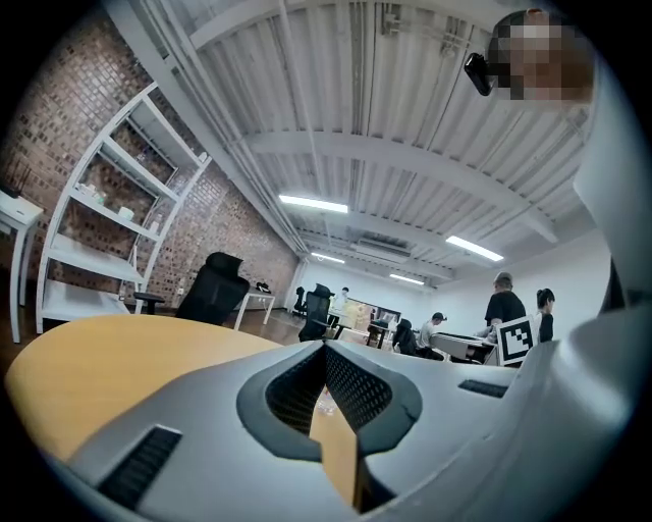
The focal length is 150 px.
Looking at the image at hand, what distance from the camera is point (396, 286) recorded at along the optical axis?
4814 mm

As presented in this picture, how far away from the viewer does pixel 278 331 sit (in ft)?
9.863

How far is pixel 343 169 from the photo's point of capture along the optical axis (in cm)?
211.5

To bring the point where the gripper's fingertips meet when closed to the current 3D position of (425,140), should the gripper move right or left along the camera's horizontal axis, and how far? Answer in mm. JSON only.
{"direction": "right", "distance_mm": 1087}

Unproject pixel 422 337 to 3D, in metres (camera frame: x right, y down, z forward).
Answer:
(1.760, 1.424, 2.343)

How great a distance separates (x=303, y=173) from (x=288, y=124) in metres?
0.914

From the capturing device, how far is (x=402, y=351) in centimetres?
216.3

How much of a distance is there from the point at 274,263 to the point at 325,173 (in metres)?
2.949

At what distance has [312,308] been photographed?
6.013 feet

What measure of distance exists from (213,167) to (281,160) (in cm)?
107.3

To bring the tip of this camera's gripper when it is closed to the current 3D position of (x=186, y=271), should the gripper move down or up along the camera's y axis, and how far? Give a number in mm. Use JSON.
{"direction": "down", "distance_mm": 126}

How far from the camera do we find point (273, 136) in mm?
1698

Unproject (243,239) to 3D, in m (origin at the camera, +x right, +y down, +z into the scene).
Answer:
(-1.621, -0.407, 2.876)

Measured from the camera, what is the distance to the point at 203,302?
2.950 ft

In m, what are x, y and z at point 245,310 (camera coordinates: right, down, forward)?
(-1.947, 1.249, 3.420)

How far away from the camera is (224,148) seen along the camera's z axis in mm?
1745

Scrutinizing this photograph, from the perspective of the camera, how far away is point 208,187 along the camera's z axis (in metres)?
1.791

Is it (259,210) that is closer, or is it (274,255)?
(259,210)

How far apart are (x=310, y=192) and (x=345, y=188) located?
2.556 ft

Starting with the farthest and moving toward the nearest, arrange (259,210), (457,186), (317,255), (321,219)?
1. (317,255)
2. (321,219)
3. (259,210)
4. (457,186)

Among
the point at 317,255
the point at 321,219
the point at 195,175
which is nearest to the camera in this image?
the point at 195,175

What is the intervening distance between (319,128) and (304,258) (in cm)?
410.0

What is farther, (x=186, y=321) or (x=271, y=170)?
(x=271, y=170)

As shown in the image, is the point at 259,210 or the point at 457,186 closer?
the point at 457,186

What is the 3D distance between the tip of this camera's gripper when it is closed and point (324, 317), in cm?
199.6

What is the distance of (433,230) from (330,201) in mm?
2196

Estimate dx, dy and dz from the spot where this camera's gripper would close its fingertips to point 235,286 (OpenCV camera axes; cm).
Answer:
(-61.7, 13.6, 85.4)
